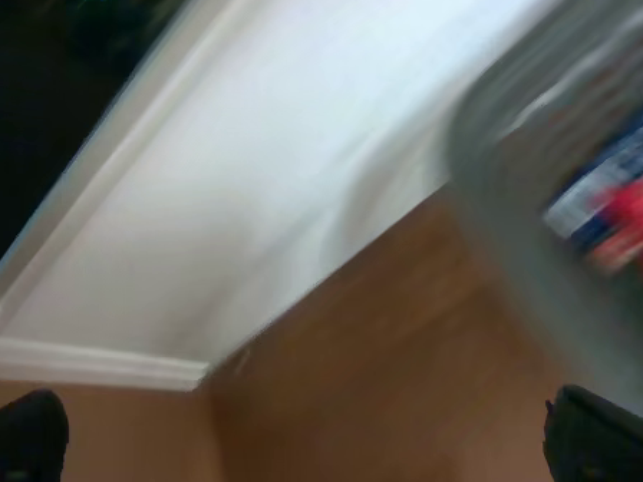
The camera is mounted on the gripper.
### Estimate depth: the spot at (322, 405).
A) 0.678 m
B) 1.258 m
A

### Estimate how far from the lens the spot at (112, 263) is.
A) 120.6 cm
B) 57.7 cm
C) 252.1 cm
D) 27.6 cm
B

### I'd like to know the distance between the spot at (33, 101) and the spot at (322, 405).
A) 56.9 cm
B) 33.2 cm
A

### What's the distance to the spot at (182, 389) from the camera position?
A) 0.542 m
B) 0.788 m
B

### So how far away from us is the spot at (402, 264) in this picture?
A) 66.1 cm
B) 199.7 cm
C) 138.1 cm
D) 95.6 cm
A

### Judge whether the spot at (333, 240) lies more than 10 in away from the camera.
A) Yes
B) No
A

